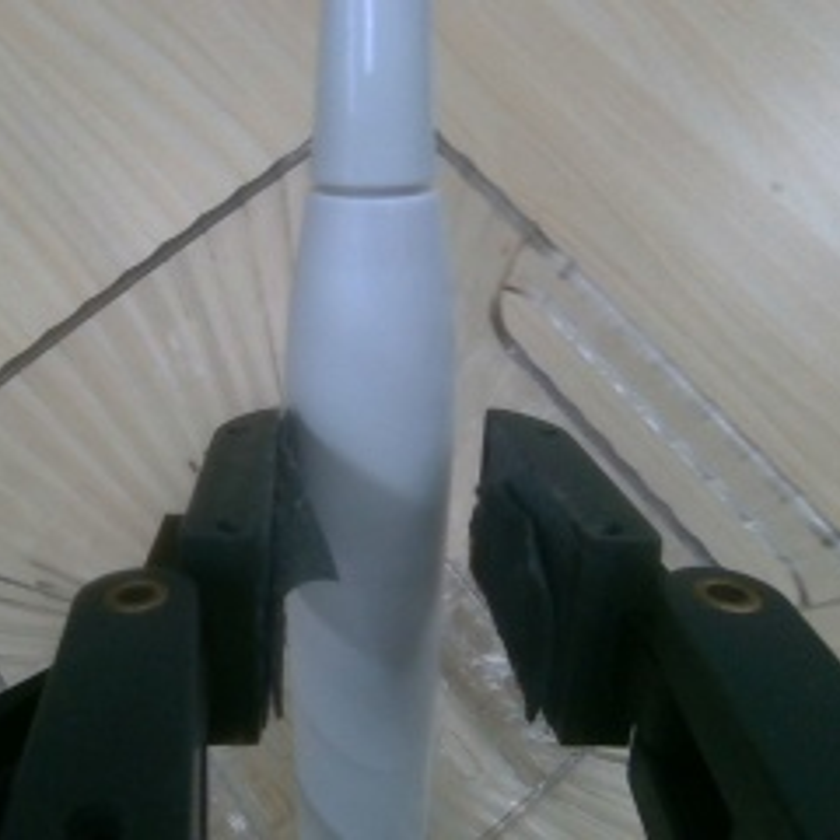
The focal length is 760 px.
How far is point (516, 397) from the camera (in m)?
0.211
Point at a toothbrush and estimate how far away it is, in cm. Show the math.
Location: (369, 362)
Edges: (295, 420), (449, 420)
Span in pixels = 449 - 295 = 154 px
Actual span ≈ 1.8 cm
Depth = focal length · actual span / span in pixels = 760 · 1.8 / 154 = 8.9 cm
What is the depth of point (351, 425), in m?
0.087
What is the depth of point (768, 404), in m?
0.206
